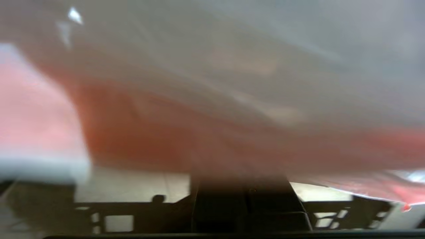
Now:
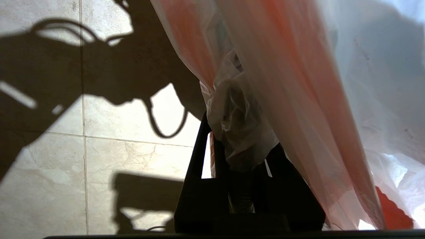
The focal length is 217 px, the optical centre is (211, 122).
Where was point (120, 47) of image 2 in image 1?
out of view
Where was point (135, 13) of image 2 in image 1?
out of view
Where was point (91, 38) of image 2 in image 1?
out of view
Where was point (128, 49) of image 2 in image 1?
out of view
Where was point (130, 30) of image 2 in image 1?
out of view
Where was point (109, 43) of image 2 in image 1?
out of view
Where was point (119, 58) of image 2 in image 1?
out of view
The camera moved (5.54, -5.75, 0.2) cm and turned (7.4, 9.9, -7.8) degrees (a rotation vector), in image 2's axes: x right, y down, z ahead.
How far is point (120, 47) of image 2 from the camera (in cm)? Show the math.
Same point in image 1: out of view, so can't triangulate
Estimated depth ≈ 32.2 cm
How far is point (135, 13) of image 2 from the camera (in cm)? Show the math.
Same point in image 1: out of view, so can't triangulate
Estimated depth ≈ 30.5 cm
